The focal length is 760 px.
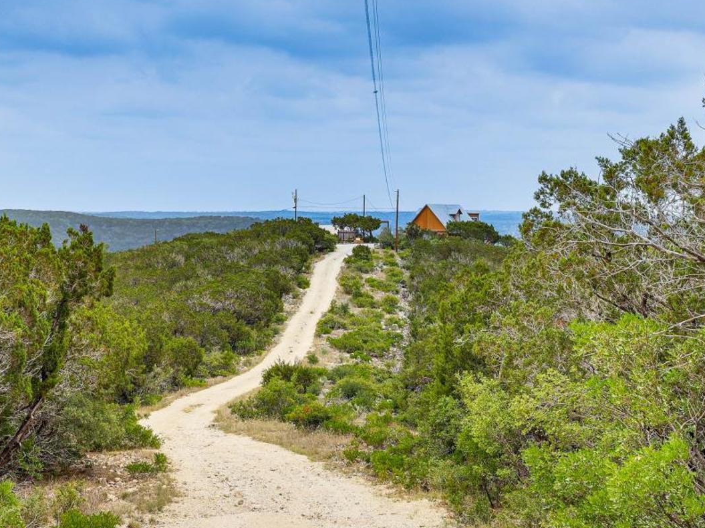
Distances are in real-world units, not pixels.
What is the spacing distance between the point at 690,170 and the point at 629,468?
13.8ft

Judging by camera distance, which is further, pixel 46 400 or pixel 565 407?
pixel 46 400

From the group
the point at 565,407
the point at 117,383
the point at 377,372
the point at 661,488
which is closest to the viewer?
the point at 661,488

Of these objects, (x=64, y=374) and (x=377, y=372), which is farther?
(x=377, y=372)

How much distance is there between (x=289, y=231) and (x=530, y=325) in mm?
55046

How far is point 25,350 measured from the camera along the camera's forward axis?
41.0 feet

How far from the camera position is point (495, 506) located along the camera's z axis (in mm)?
13739

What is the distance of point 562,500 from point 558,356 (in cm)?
222

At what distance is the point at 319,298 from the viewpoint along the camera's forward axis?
1886 inches

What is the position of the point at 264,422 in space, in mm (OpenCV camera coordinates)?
(-2828, 5038, 24103)

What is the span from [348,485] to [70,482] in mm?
5832

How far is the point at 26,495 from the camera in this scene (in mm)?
12860

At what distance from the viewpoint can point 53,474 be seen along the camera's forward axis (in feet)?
50.3

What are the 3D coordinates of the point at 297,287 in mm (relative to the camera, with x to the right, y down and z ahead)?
(-3759, 1544, 50504)

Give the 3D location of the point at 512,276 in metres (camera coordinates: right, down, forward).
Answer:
(2.87, 0.21, 13.87)

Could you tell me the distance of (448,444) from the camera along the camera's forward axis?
15.8m

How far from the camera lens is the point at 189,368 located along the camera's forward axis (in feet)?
105

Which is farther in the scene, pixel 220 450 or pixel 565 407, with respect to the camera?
pixel 220 450

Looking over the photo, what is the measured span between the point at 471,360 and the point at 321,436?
26.3 feet

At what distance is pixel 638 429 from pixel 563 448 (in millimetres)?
3139

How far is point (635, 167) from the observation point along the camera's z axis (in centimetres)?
1077

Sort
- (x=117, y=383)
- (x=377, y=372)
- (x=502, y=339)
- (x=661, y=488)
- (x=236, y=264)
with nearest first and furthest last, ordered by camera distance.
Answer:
(x=661, y=488) < (x=502, y=339) < (x=117, y=383) < (x=377, y=372) < (x=236, y=264)

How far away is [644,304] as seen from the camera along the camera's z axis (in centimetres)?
1048
